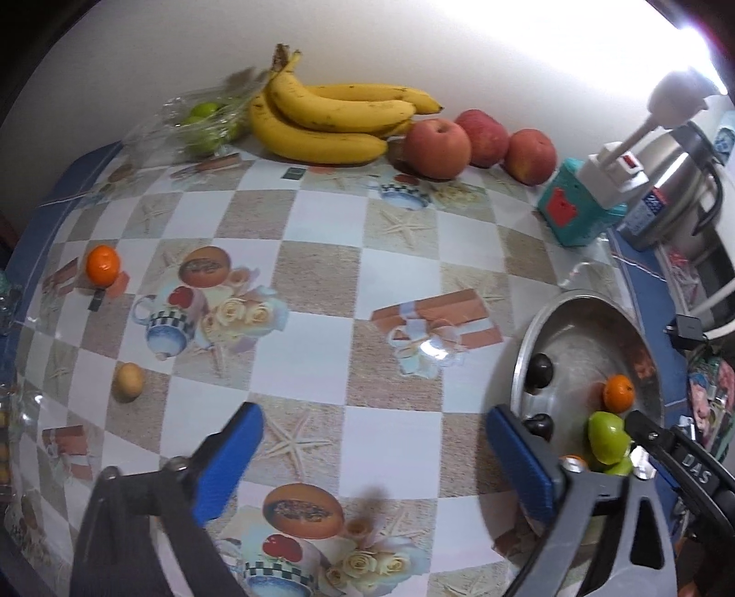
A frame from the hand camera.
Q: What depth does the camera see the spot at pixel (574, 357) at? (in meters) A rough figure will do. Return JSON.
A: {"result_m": 0.21}
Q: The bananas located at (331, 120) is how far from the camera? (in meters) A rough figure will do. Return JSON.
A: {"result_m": 0.22}
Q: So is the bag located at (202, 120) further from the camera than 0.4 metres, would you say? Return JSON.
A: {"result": false}
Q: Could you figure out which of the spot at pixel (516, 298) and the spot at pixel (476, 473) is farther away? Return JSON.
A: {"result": "spot at pixel (516, 298)"}
